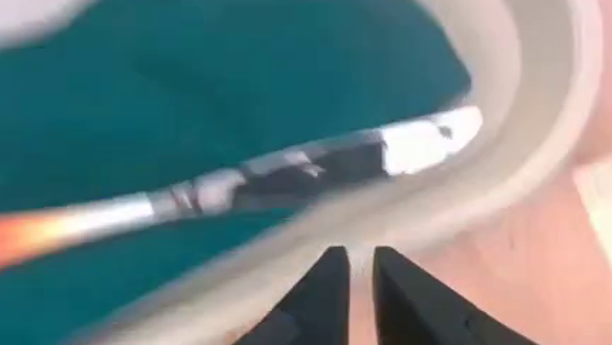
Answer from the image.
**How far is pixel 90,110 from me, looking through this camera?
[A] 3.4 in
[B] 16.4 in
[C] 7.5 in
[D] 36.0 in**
[C]

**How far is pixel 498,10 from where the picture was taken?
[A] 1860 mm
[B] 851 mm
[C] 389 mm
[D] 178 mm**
[D]

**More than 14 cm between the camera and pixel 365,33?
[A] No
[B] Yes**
[B]

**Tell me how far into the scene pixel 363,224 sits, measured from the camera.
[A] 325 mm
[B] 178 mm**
[B]

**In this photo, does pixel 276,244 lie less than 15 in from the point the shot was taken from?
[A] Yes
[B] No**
[A]

